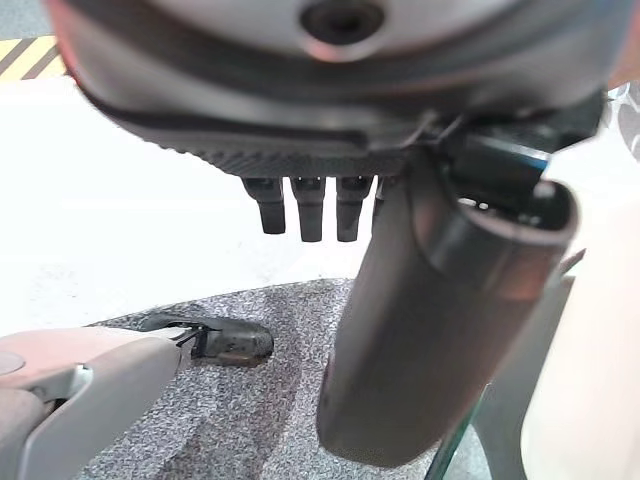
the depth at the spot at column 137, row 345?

9.9 inches

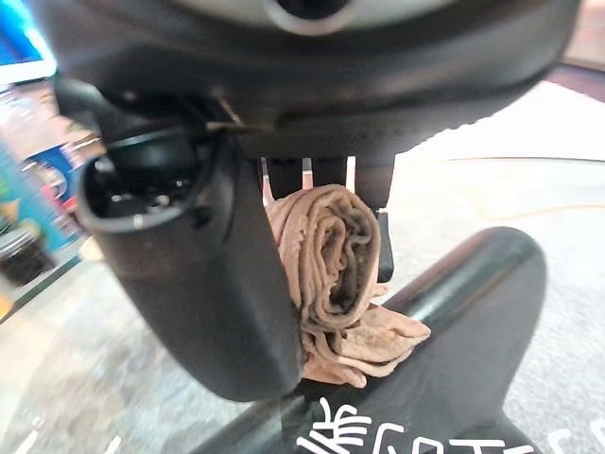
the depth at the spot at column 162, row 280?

2.5 inches

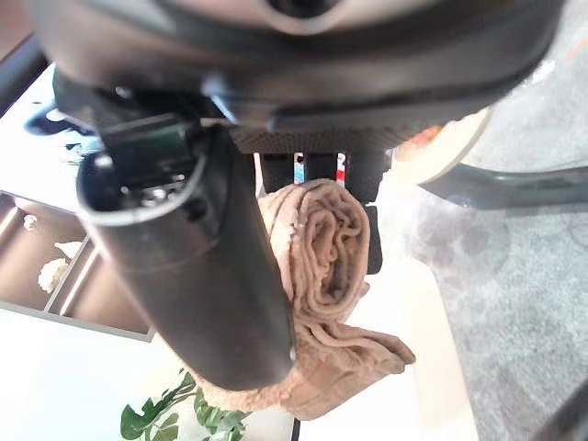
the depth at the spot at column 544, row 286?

21.6 inches

